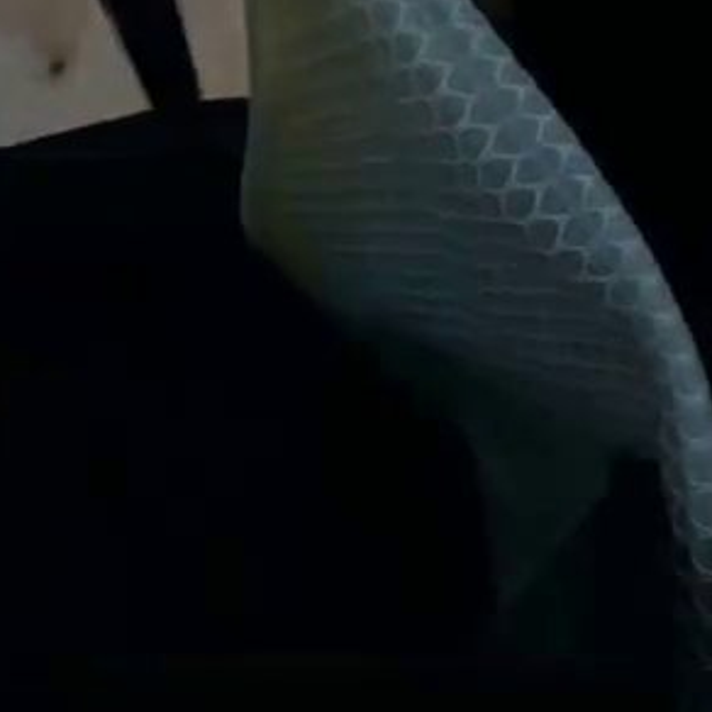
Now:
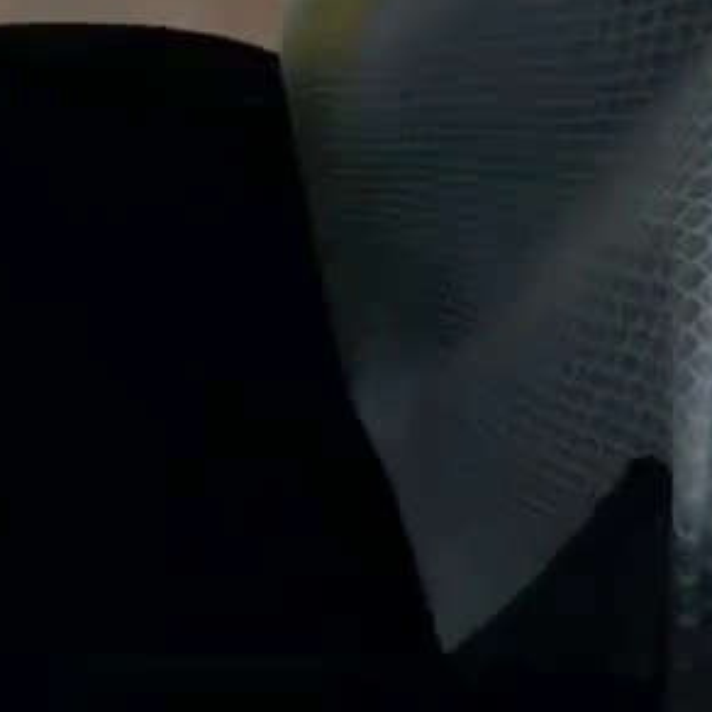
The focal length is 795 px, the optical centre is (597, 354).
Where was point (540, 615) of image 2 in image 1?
on the gripper
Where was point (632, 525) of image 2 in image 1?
on the gripper
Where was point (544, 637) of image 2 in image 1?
on the gripper
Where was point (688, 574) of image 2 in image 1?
on the gripper
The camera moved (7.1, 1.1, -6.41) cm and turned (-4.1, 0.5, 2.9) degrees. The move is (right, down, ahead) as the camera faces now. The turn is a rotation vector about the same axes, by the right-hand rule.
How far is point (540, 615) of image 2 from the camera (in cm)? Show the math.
In image 1: it moves with the camera, so can't triangulate
Depth ≈ 6.3 cm
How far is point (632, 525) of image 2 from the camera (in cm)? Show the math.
In image 1: it moves with the camera, so can't triangulate
Depth ≈ 8.1 cm
